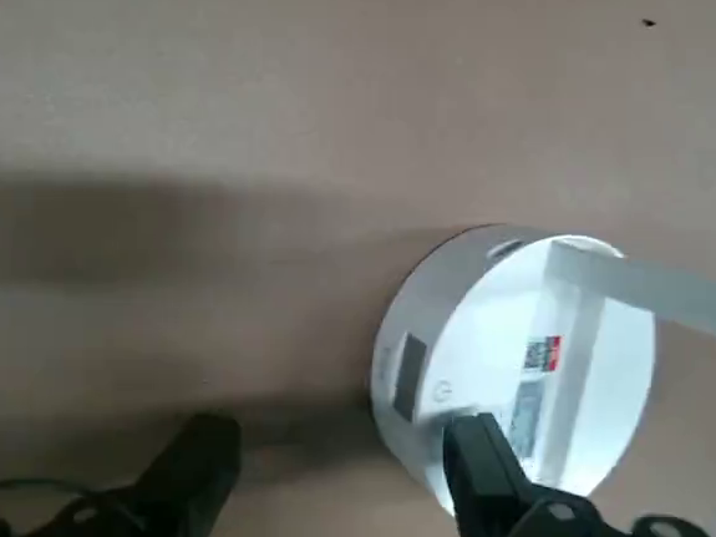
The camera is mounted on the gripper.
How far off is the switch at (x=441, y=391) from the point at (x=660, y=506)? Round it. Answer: 23 centimeters.
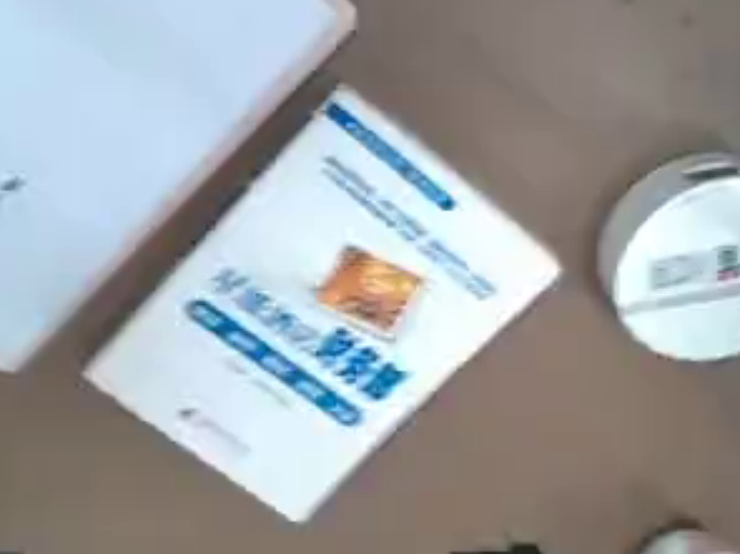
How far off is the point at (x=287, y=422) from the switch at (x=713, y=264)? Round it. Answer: 27 centimeters.
